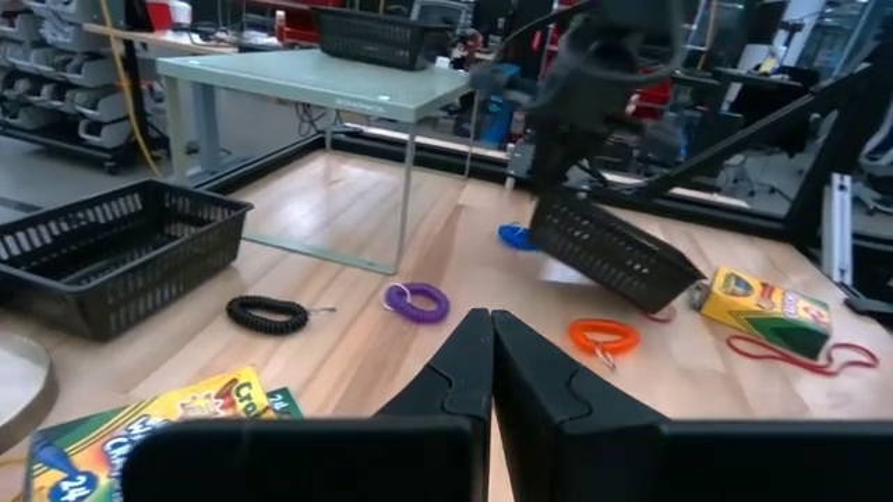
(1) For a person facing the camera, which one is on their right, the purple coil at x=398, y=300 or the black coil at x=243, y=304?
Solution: the black coil
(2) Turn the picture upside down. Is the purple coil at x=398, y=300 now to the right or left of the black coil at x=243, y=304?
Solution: left
